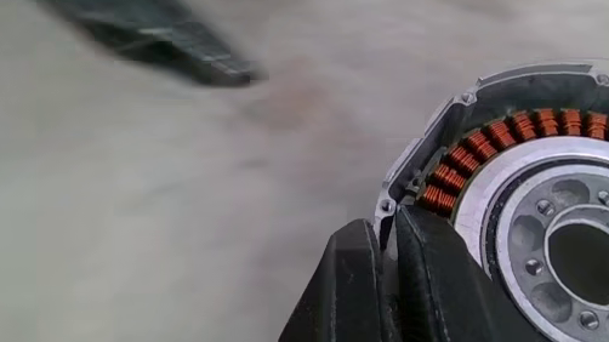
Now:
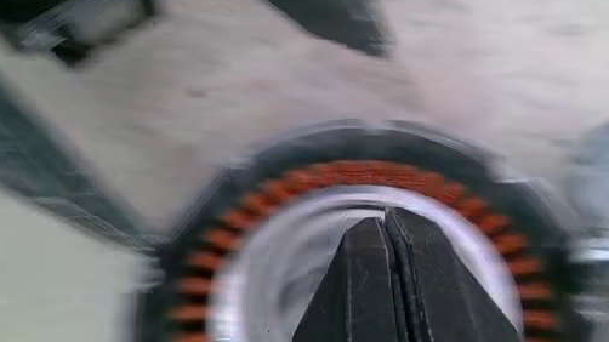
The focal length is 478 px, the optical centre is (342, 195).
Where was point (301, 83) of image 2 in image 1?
[336, 62]
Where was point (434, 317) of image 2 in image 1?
on the gripper
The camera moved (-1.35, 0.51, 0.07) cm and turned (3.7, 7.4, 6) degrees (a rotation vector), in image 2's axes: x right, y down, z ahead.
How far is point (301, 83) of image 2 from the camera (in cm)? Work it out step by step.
In image 1: (336, 62)
Lens distortion: small
Corrected for the turn = (336, 62) rotated by (-3.7, -7.4, -6) degrees = (262, 98)
Shift in x = 262 - 301 = -39 px
Pixels from centre = 262 - 342 = -80 px
Depth = (focal length * move right - pixels from centre * move ahead) / shift = (478 * (-1.35) - (-80) * 0.07) / (-39) = (-645.3 - (-5.6)) / (-39) = -639.7 / (-39) = 16.4 cm
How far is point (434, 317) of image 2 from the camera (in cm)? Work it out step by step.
In image 1: it moves with the camera, so can't triangulate
Depth: about 6.2 cm
